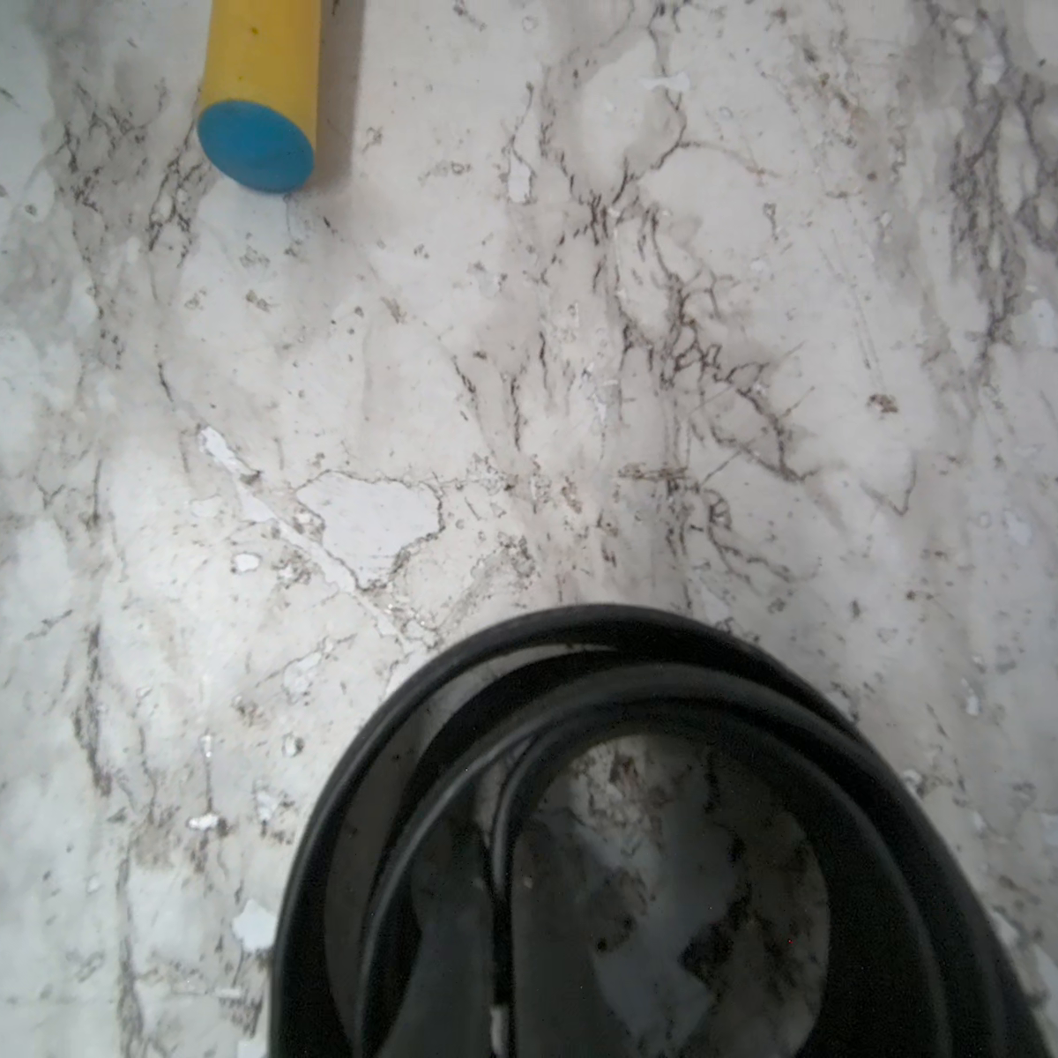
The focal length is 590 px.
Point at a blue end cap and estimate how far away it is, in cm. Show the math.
Pixel: (259, 149)
Edges: (233, 179), (276, 112)
Span in the image = √((276 - 233)² + (179 - 112)²) = 80 px
Physical span ≈ 1.9 cm
Distance from the camera = focal length × physical span / span in the image = 590 × 1.9 / 80 = 14.0 cm
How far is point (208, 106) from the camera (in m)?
0.126
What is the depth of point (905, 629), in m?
0.137
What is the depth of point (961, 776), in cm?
13.0
